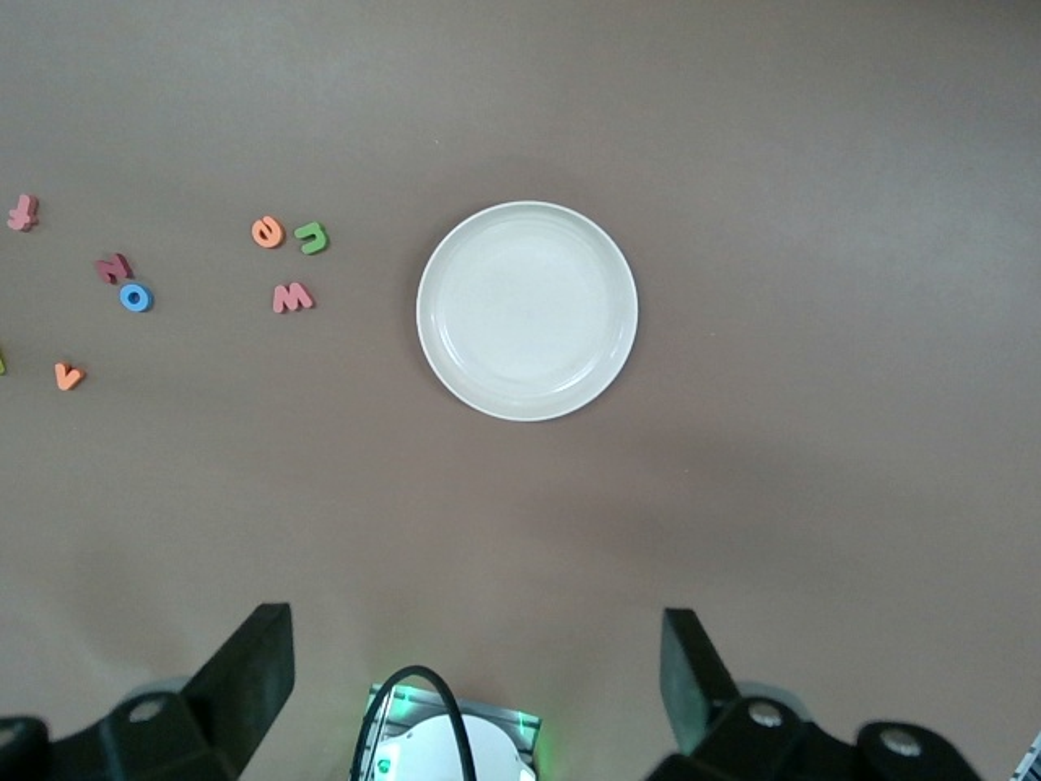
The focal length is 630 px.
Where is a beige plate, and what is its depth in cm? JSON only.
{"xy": [527, 311], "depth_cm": 58.3}
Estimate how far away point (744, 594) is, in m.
0.67
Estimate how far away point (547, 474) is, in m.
0.63
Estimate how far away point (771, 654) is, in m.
0.68
